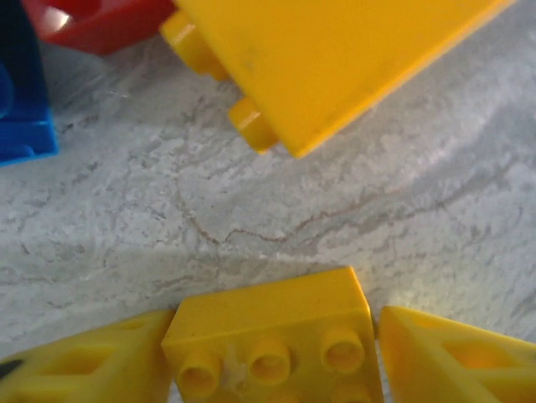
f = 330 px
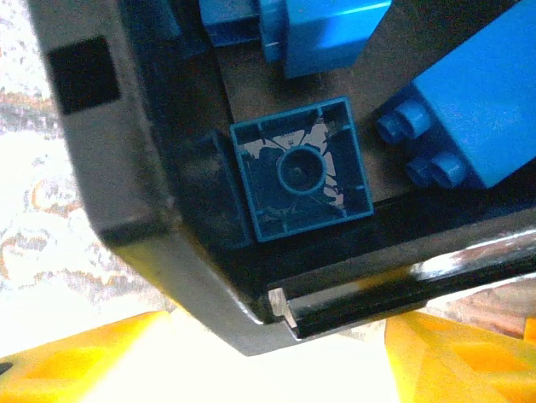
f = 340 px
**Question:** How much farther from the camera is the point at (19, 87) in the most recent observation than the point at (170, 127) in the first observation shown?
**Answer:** 35 mm.

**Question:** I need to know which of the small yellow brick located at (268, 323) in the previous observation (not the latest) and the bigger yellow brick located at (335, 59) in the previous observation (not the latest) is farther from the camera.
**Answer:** The small yellow brick.

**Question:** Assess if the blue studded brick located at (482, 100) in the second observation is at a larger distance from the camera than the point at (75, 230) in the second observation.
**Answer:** No.

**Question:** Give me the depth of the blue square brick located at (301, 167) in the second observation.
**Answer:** 98 mm.

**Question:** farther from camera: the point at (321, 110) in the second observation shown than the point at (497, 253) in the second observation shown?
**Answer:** Yes.

